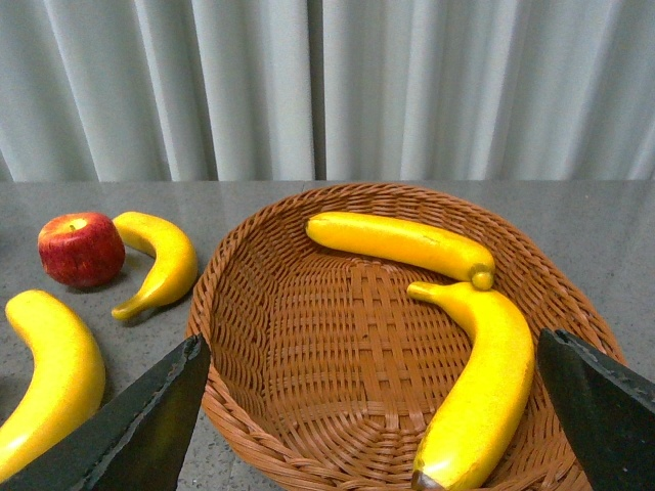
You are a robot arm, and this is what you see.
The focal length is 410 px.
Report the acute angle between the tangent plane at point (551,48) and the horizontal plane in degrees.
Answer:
87°.
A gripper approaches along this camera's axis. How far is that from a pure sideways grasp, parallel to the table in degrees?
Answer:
29°.
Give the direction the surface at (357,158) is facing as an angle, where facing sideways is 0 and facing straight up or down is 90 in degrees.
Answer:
2°.
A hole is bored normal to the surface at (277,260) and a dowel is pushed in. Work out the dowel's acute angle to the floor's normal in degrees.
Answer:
61°.
